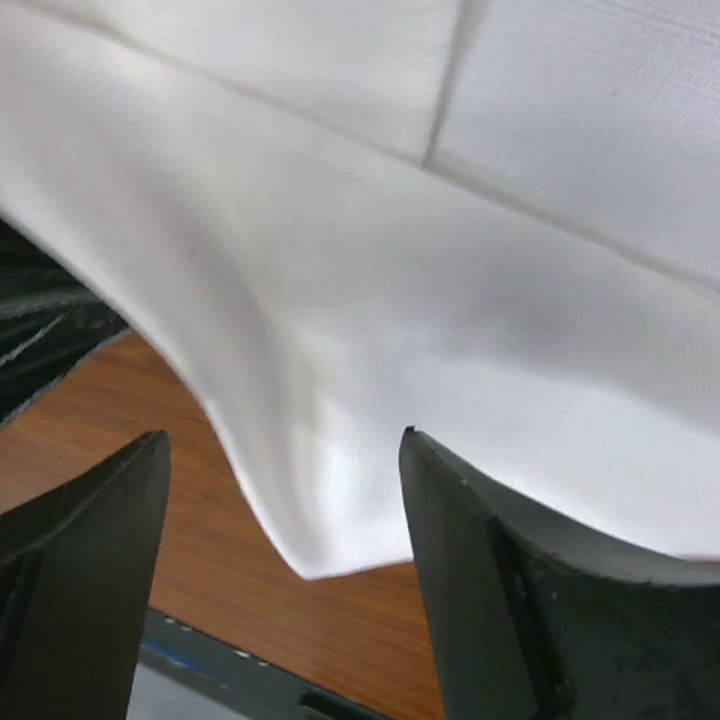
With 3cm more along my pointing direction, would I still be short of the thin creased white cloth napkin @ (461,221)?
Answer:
yes
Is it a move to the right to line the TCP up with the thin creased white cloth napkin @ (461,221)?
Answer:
yes
